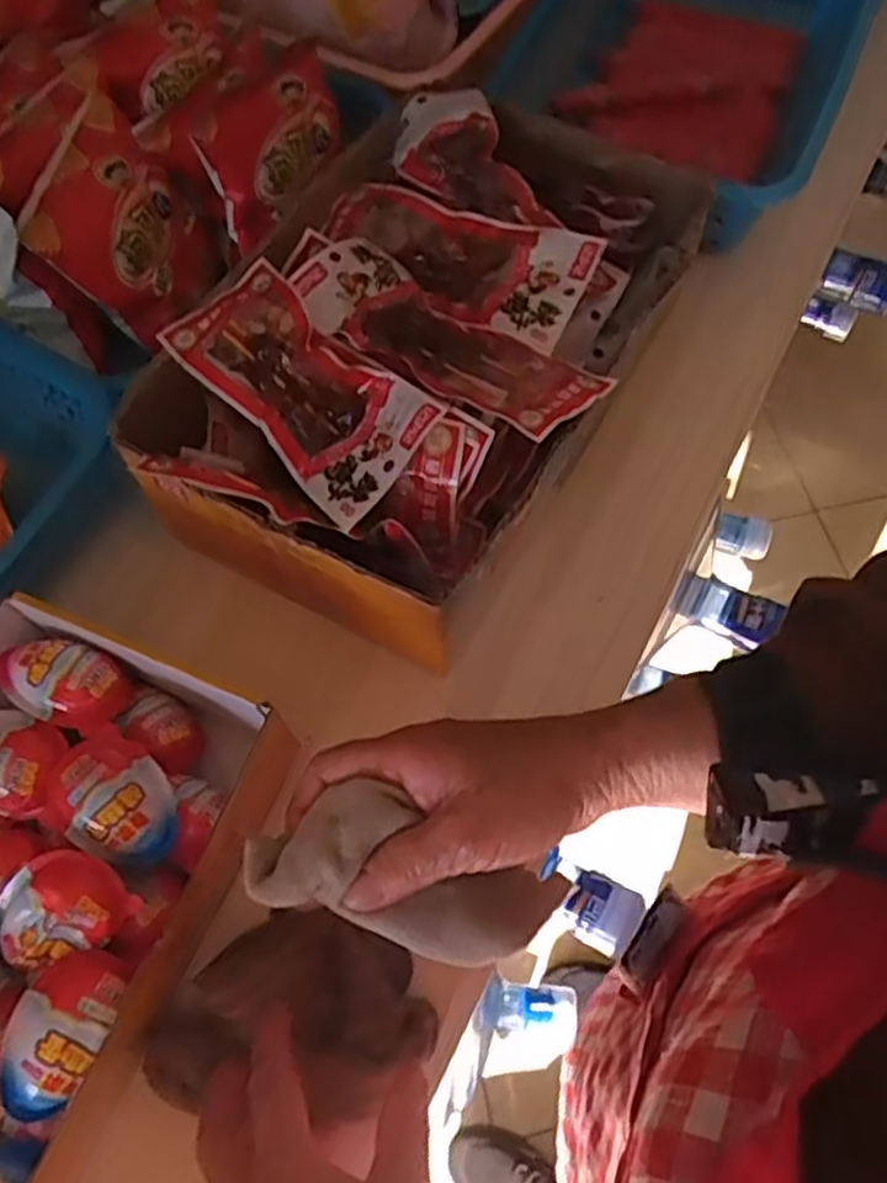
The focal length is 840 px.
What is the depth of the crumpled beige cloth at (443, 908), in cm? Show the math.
Edges: (253, 840), (539, 931)
True size ≈ 13.1 cm
Size in the image = √((539 - 253)² + (931 - 840)²) = 300 px
Distance = focal length × true size / size in the image = 840 × 13.1 / 300 = 36.7 cm
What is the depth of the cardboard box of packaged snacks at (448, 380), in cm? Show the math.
Edges: (546, 117), (264, 586)
True size ≈ 35.9 cm
Size in the image = √((546 - 264)² + (586 - 117)²) = 547 px
Distance = focal length × true size / size in the image = 840 × 35.9 / 547 = 55.1 cm
